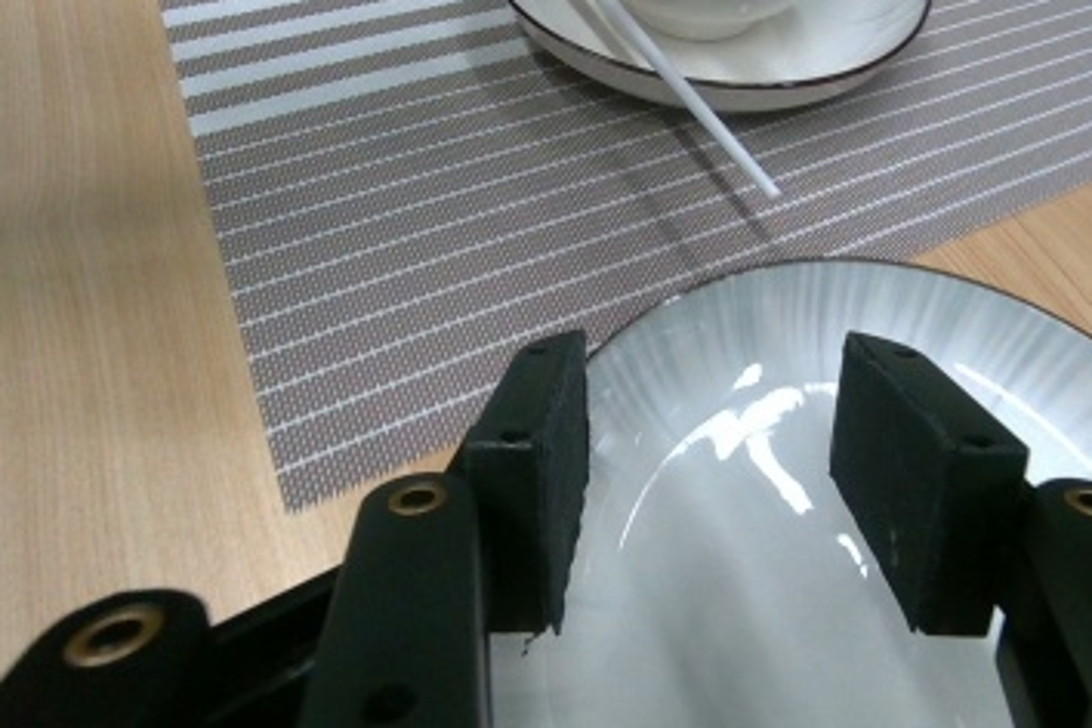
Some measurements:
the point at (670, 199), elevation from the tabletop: 0 centimeters.
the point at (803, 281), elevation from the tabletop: 4 centimeters.
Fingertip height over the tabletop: 8 centimeters.
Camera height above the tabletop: 18 centimeters.
